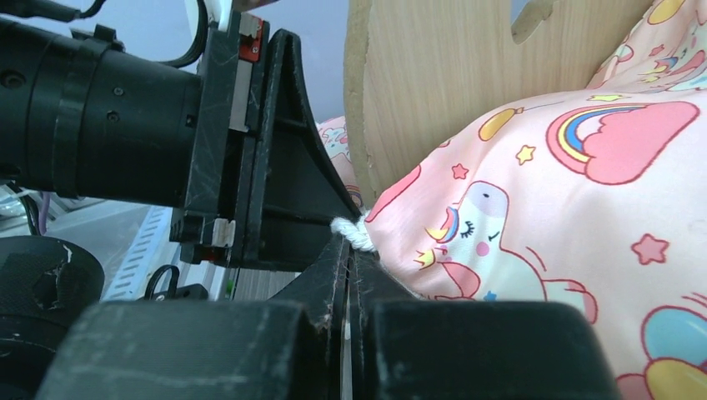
The spot at pixel <445, 87> is how far from the camera? Use a full sentence. Measured from the camera, the spot at pixel <445, 87> is 136mm away.
Range to the spot at pixel <173, 163>? Use a full sentence. The spot at pixel <173, 163> has a depth from the camera of 127mm.
The spot at pixel <675, 242>: less than 100mm from camera? yes
Length of the straight line joining the spot at pixel <214, 348> and the spot at pixel <42, 45>? Use a full sentence. A straight line from the spot at pixel <214, 348> to the spot at pixel <42, 45> would be 132mm long.
Which has the lower depth value, the spot at pixel <214, 348> or the spot at pixel <465, 28>? Use a full sentence. Of the spot at pixel <214, 348> and the spot at pixel <465, 28>, the lower depth value goes to the spot at pixel <214, 348>.
Let me know the depth of the spot at pixel <42, 45>. Use a full sentence. Seen from the camera, the spot at pixel <42, 45> lies at a depth of 111mm.
In this picture, how far from the camera is the spot at pixel <295, 94>? Use a full sentence. The spot at pixel <295, 94> sits 155mm from the camera.
